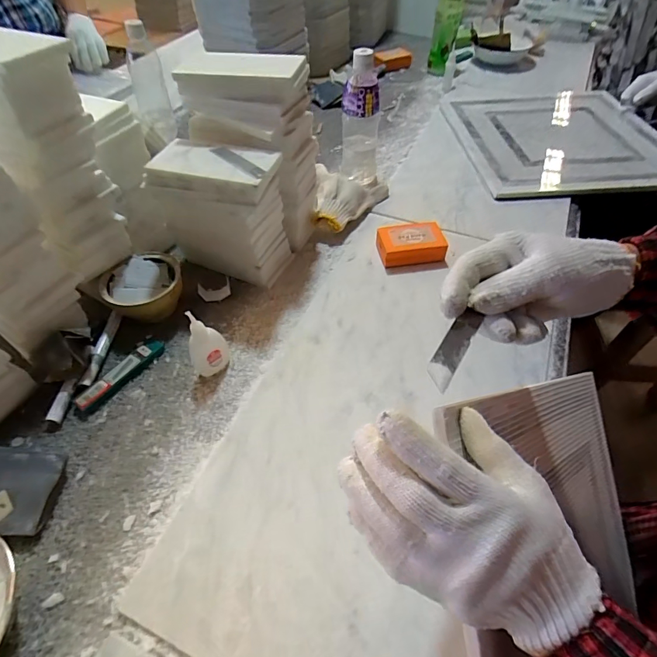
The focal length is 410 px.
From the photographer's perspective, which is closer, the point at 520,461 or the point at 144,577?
the point at 520,461

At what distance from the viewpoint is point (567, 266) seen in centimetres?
28.9

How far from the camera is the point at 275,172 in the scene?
49.9 centimetres

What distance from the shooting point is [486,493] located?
0.766 feet

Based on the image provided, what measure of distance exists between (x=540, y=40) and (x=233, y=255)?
115.1 centimetres

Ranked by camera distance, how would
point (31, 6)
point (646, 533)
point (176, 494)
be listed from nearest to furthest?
point (176, 494) < point (646, 533) < point (31, 6)

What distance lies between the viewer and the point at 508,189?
2.334 ft

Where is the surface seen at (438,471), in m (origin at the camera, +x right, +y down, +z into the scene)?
(0.062, 0.080, 0.230)

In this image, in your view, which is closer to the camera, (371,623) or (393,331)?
(371,623)

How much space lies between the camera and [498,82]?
1.03 m

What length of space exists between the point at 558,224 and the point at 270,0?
0.73 meters

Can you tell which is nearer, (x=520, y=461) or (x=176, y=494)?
(x=520, y=461)

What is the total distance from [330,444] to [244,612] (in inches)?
6.31

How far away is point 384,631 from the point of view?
0.33m

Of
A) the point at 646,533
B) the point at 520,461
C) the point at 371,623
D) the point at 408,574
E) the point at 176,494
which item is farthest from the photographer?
the point at 646,533

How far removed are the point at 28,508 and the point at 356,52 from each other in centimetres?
69.5

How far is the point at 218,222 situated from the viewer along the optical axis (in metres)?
0.52

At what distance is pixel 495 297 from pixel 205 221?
15.05 inches

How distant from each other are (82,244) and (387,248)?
0.39m

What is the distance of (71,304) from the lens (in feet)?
1.62

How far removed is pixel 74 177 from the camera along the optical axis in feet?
1.49

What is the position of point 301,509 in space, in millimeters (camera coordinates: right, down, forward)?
(-26, 170, 386)

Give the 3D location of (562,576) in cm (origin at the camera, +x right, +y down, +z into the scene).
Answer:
(13.5, 14.3, 23.8)
